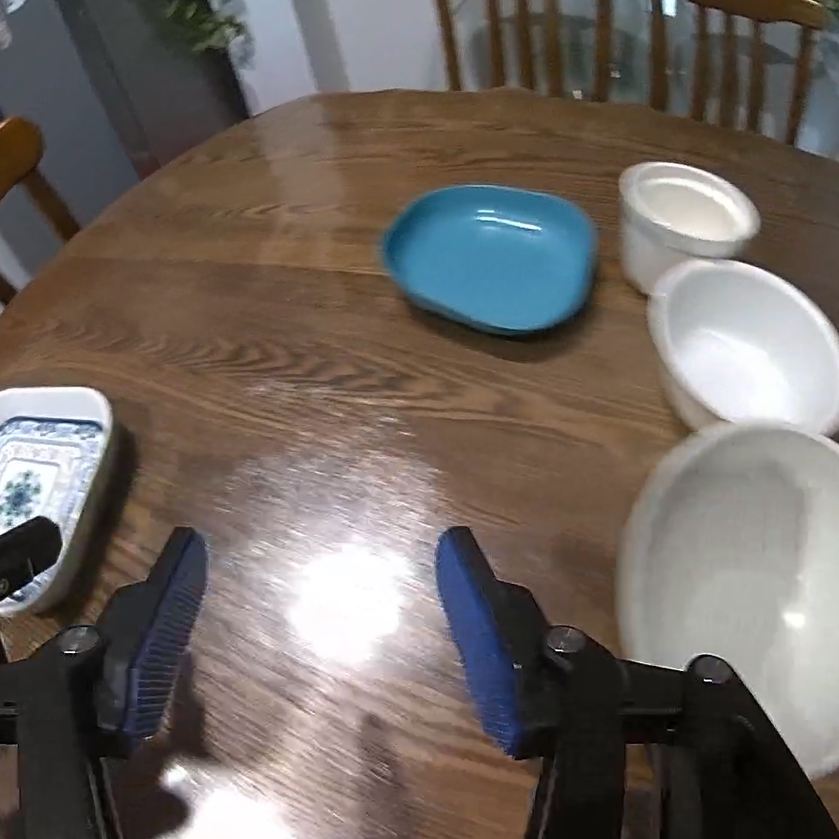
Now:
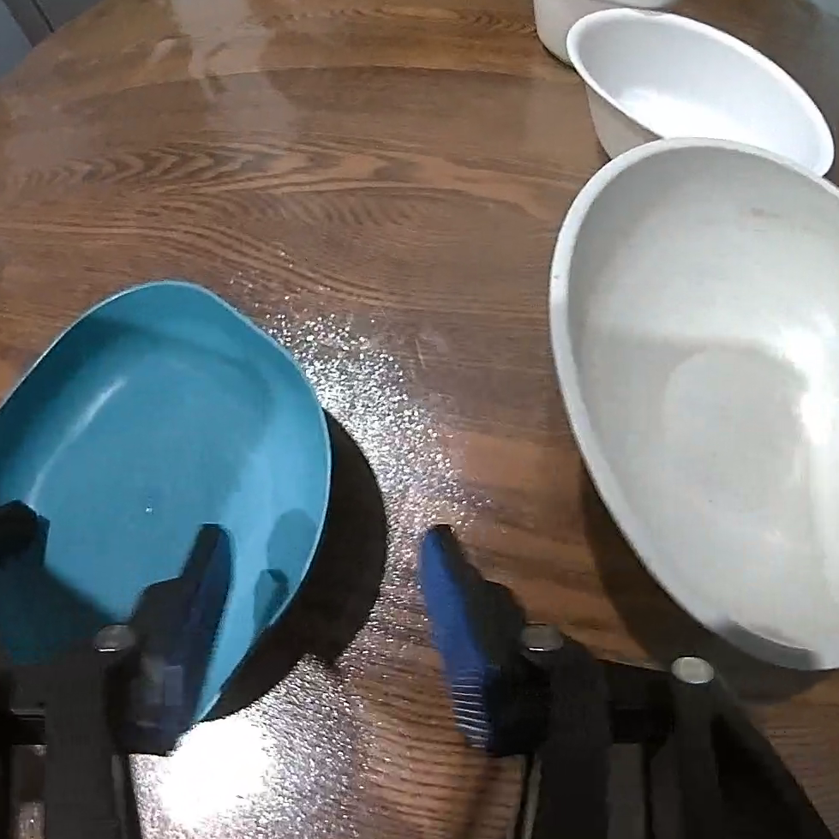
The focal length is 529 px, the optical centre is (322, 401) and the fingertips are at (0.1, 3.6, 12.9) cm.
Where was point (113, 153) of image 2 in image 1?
[255, 337]
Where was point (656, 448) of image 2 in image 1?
[677, 638]
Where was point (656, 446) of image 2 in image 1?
[678, 636]
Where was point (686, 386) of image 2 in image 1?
[706, 598]
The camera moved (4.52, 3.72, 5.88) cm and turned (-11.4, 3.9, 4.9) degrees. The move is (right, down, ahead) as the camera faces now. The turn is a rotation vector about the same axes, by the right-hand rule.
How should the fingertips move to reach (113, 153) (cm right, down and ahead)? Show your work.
Match in image 1: (255, 337)
Lens distortion: too large to triangulate
Depth by eye ≈ 25.2 cm
Right of the camera ≈ -11.5 cm
Down from the camera ≈ -13.6 cm
Offset = (right, down, depth) − fingertips = (-11.5, -13.6, 25.2) − (0.1, 3.6, 12.9) = (-11.6, -17.2, 12.3) cm
Would the fingertips close on that exact spot? no
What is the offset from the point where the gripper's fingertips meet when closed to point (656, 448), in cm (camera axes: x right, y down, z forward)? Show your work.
Match in image 1: (677, 638)
Lens distortion: too large to triangulate
Depth by eye ≈ 12.7 cm
Right of the camera ≈ 9.4 cm
Down from the camera ≈ 1.3 cm
Offset = (right, down, depth) − fingertips = (9.4, 1.3, 12.7) − (0.1, 3.6, 12.9) = (9.3, -2.3, -0.2) cm
Would the fingertips close on that exact spot? no
